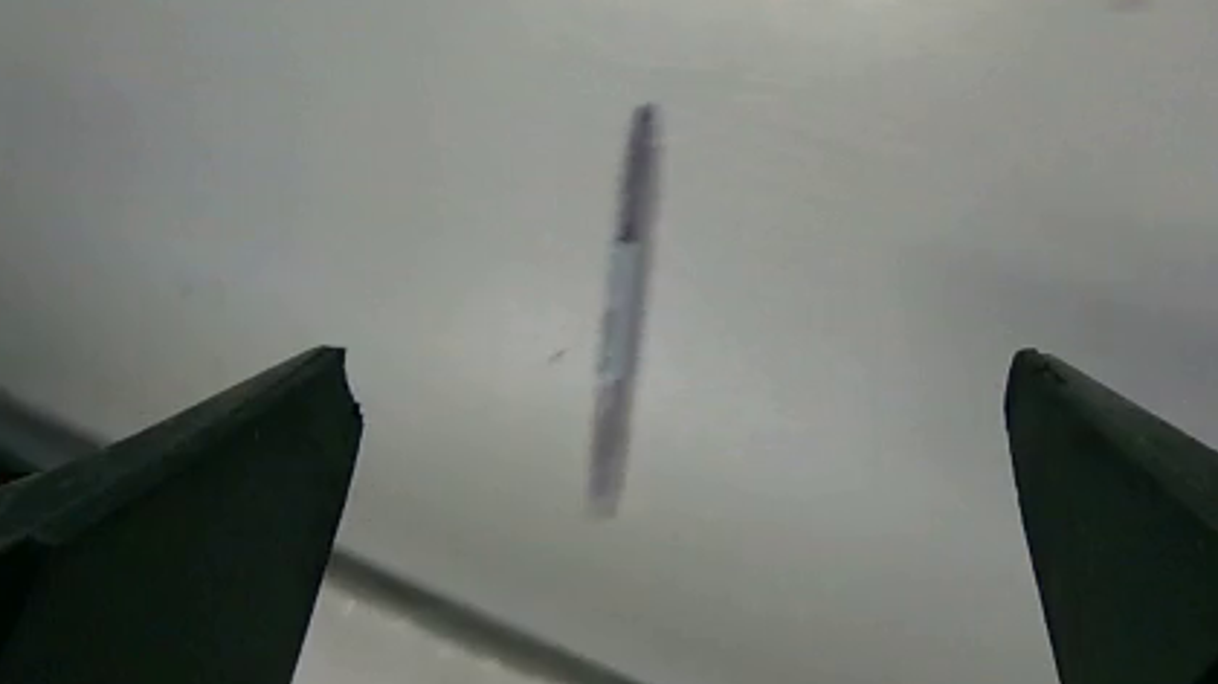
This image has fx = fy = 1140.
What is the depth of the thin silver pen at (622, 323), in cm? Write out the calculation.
Actual span ≈ 14.5 cm
Opposite edges: (599, 514), (650, 106)
Apparent span = √((650 - 599)² + (514 - 106)²) = 411 px
Depth = focal length × actual span / apparent span = 1140 × 14.5 / 411 = 40.2 cm
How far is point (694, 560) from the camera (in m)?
0.392
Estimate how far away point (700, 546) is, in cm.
39.0
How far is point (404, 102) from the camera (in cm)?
40.1
